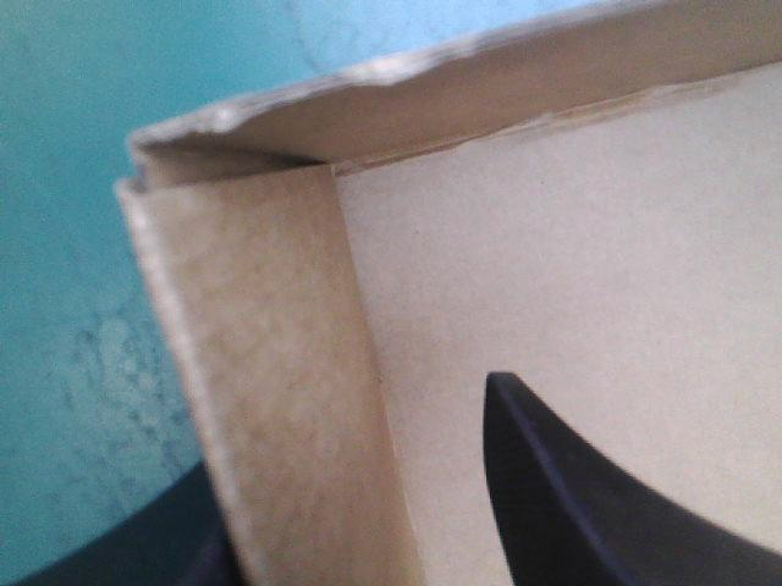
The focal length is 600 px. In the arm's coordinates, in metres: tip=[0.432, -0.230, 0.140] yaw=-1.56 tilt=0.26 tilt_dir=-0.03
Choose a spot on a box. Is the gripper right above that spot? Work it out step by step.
Box: at (587, 220)
Going straight down, the gripper lands at: (389, 345)
Offset right in the image: about 0.057 m
Offset up in the image: about 0.036 m
Image right, in the arm's axes = (cos(yaw), sin(yaw)) = (cos(-1.56), sin(-1.56)) = (0.011, -1.000)
Image up, in the arm's axes = (-sin(yaw), cos(yaw)) = (1.000, 0.011)
Move = offset right * image right + offset up * image up = 0.057 * (0.011, -1.000) + 0.036 * (1.000, 0.011) = (0.037, -0.057) m
Goal = tip + move = (0.432, -0.230) + (0.037, -0.057) = (0.469, -0.287) m
Distance to move = sqrt(0.037^2 + (-0.057)^2) = 0.068 m
Lined up (within 0.02 m)? 0.068 >= 0.02, so no
